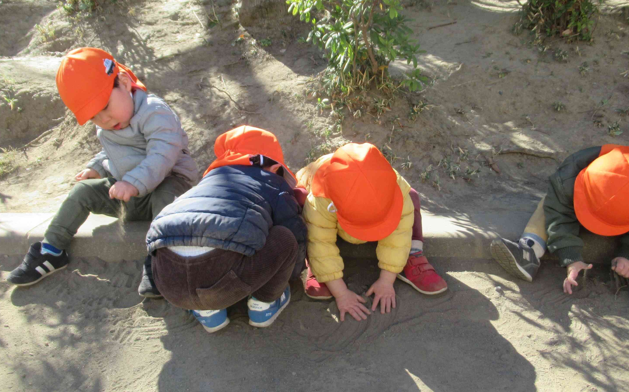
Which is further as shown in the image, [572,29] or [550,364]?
[572,29]

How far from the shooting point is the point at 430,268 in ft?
8.44

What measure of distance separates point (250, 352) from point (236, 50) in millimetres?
3147

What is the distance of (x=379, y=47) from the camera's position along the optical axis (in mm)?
3346

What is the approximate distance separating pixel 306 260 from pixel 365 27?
1709mm

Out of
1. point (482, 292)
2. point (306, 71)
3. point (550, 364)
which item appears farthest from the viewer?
point (306, 71)

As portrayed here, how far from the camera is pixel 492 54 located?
4.35 metres

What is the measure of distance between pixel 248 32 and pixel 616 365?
4.00 meters

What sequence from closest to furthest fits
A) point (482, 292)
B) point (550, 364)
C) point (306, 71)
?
point (550, 364) → point (482, 292) → point (306, 71)

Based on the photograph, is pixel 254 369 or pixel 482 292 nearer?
pixel 254 369

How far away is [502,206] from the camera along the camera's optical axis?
312cm

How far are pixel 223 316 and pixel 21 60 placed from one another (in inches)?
152

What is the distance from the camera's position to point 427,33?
4.86 meters

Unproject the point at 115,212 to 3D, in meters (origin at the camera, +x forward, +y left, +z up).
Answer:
(2.94, 1.20, -0.10)

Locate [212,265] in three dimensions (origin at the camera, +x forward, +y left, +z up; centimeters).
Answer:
(189, 40, -27)

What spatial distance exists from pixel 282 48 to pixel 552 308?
3.22m

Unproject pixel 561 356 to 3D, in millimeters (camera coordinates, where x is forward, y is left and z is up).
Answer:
(2158, -1114, -724)

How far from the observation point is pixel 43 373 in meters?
2.21

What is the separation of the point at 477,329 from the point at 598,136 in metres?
2.21

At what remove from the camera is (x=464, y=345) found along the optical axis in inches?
87.7

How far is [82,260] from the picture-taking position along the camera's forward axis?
2865mm

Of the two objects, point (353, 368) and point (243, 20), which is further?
point (243, 20)

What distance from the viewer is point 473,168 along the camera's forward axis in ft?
11.4
